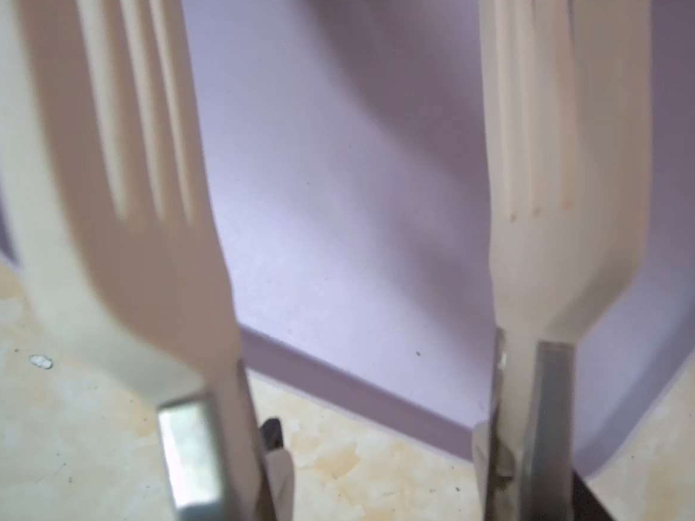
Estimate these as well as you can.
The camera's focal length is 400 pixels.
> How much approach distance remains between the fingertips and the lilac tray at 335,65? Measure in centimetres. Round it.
8 centimetres
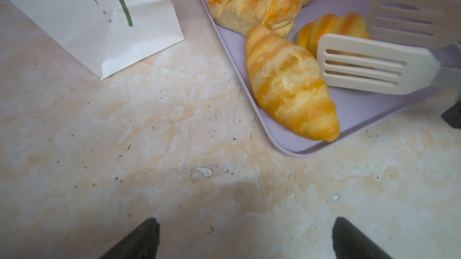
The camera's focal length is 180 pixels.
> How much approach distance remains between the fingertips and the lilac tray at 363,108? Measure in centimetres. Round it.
12 centimetres
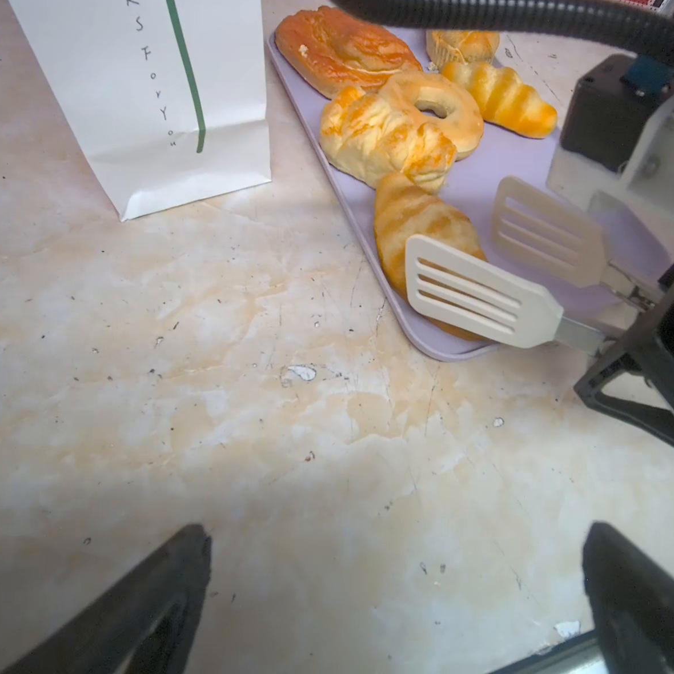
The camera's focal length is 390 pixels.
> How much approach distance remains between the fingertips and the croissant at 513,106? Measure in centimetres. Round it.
38 centimetres
